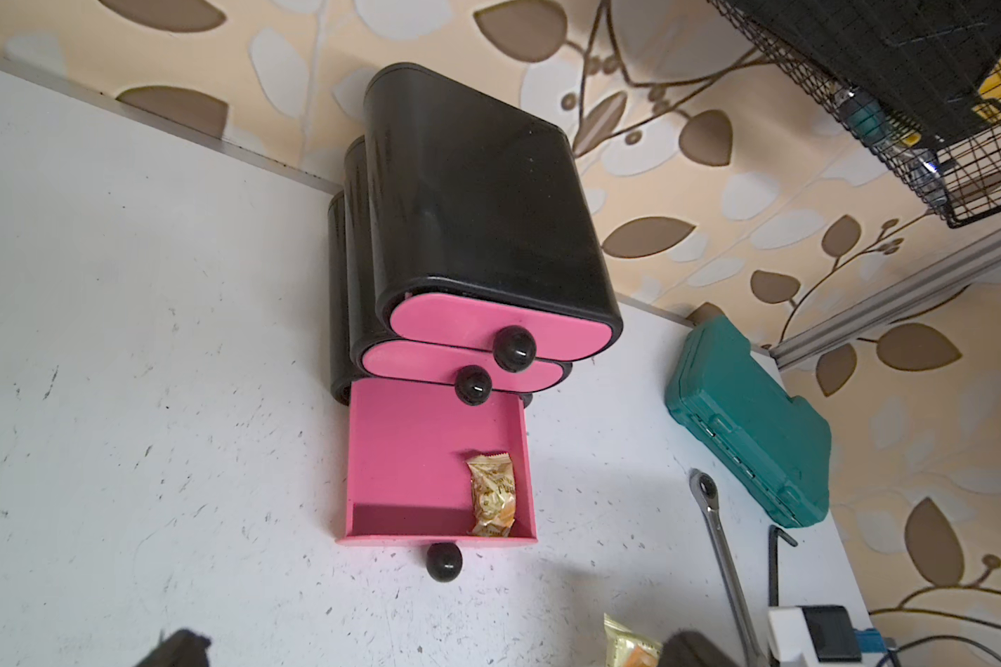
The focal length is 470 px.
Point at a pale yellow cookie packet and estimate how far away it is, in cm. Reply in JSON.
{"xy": [631, 651], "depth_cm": 35.6}
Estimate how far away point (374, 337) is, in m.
0.33
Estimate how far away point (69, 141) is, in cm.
41.1
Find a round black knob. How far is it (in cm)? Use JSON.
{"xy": [513, 344], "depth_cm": 32.8}
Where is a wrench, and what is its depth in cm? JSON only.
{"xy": [701, 484], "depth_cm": 58.5}
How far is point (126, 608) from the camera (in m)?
0.30
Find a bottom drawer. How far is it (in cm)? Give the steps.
Pixel: (415, 432)
Endpoints: (348, 460), (529, 465)
Span in pixels = √((529 − 348)² + (465 − 460)²) = 181 px
Actual span ≈ 16.7 cm
Distance from the camera = focal length × actual span / span in pixels = 470 × 16.7 / 181 = 43.4 cm
